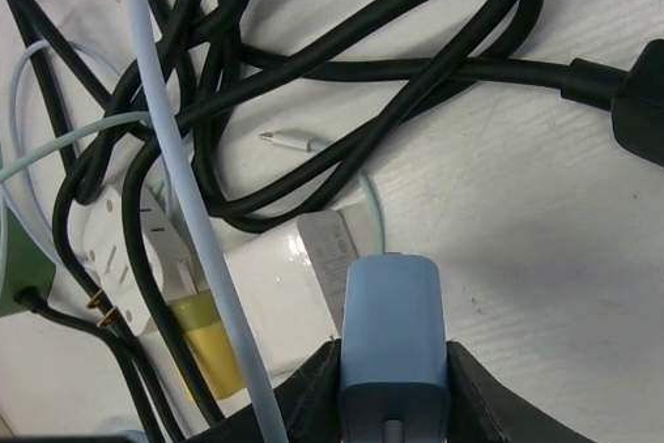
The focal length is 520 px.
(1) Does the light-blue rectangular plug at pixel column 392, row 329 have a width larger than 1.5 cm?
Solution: Yes.
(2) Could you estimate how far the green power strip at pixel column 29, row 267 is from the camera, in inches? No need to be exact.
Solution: 11
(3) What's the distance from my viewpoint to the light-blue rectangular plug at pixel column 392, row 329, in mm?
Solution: 133
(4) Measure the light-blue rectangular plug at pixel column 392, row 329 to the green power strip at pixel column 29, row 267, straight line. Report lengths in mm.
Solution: 265
